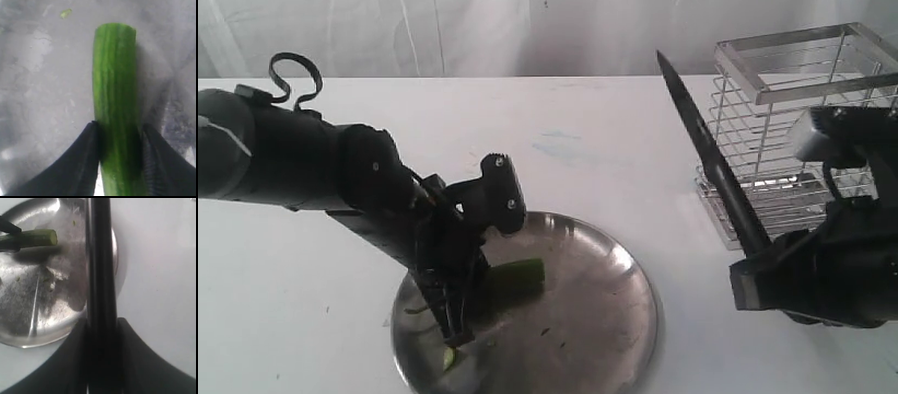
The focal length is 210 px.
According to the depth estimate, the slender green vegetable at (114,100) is 4 in from the camera.
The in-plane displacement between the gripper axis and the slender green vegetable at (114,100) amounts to 0 in left and 1 in up.
